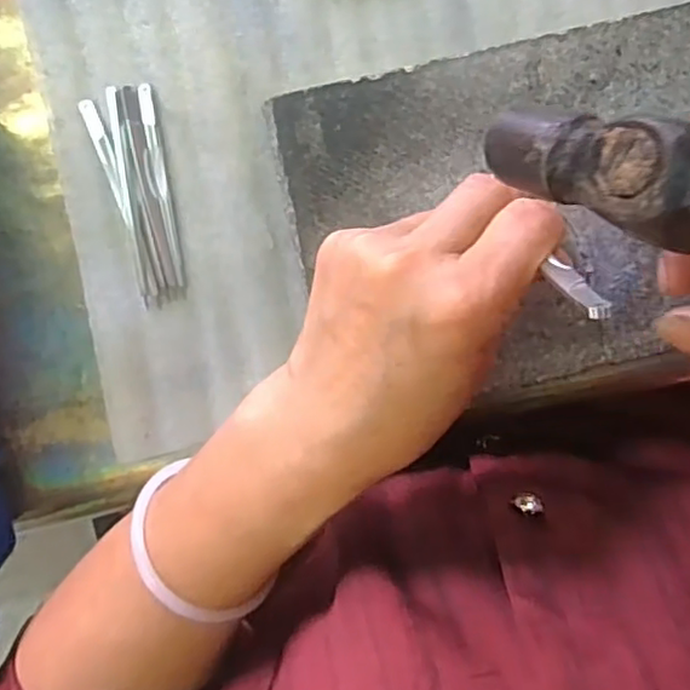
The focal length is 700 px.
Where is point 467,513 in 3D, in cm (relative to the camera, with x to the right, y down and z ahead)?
(5.0, 6.3, 29.5)

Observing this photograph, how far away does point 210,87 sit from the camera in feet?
1.102

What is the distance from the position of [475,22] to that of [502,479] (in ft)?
0.721

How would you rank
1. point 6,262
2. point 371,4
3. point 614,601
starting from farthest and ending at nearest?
point 6,262
point 371,4
point 614,601

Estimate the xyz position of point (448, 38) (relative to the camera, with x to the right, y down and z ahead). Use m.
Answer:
(0.053, -0.157, 0.330)

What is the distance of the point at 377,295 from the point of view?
22.2cm

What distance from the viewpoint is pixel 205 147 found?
0.344 metres

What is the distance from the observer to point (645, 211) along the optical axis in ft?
0.361

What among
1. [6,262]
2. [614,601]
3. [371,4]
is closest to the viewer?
[614,601]

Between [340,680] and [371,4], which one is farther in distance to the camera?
[371,4]

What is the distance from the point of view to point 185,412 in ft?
1.230

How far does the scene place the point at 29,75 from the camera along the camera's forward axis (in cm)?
33.9

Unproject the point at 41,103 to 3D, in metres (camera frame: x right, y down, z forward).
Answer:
(-0.154, -0.124, 0.343)

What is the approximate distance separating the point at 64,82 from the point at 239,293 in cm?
13.8

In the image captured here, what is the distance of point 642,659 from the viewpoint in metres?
0.234

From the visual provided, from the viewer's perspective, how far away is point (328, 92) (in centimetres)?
28.8

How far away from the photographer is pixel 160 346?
367 millimetres

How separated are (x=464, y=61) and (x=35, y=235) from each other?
0.767 ft

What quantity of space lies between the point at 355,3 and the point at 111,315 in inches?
7.88

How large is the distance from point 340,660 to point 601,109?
23.7cm

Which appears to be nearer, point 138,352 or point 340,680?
point 340,680

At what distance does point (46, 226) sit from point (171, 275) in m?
0.069
